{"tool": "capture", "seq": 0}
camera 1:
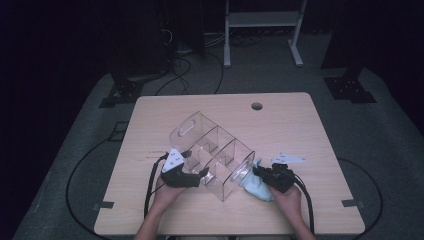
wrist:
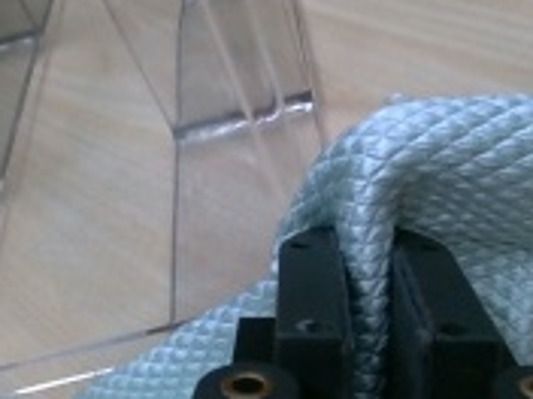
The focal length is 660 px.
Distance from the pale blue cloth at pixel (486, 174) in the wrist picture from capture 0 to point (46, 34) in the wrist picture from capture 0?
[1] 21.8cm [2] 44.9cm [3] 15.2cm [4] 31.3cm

[1] 21.8cm

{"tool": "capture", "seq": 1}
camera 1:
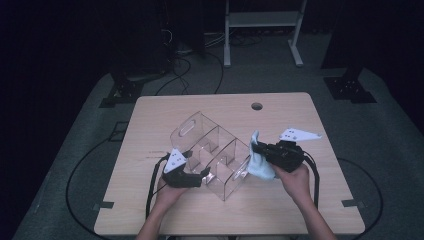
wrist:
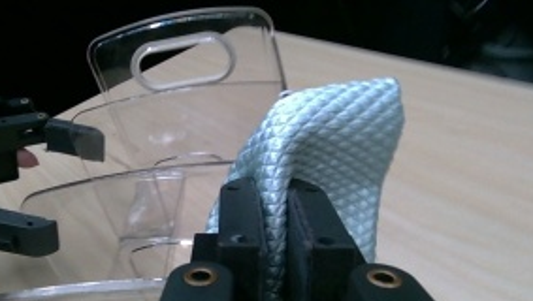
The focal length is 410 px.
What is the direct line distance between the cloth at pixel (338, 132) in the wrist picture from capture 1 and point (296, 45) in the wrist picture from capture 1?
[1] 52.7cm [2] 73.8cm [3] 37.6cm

[1] 52.7cm

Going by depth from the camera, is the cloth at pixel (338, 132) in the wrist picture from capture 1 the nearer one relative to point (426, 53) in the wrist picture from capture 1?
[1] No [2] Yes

[2] Yes

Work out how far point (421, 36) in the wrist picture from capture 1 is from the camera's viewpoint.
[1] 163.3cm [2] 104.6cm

[1] 163.3cm

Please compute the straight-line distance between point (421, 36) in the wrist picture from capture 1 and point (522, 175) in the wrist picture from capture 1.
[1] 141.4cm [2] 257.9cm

[1] 141.4cm

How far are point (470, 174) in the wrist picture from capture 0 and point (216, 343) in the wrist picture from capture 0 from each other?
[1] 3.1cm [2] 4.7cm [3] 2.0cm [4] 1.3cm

[2] 4.7cm

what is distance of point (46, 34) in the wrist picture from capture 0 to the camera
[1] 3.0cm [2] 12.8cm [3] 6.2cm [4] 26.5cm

[4] 26.5cm

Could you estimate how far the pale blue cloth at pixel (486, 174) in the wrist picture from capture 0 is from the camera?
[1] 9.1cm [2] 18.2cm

[1] 9.1cm

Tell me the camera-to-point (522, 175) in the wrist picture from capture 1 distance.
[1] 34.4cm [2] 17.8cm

[1] 34.4cm

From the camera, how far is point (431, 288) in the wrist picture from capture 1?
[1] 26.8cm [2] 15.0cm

[1] 26.8cm

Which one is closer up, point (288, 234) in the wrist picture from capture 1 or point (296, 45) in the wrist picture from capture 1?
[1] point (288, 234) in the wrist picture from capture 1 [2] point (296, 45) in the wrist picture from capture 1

[1] point (288, 234) in the wrist picture from capture 1

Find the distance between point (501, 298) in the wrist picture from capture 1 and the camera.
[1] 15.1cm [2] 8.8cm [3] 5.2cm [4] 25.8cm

[4] 25.8cm

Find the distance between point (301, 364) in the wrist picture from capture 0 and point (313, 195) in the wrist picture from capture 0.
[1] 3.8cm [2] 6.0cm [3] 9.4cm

[1] 3.8cm

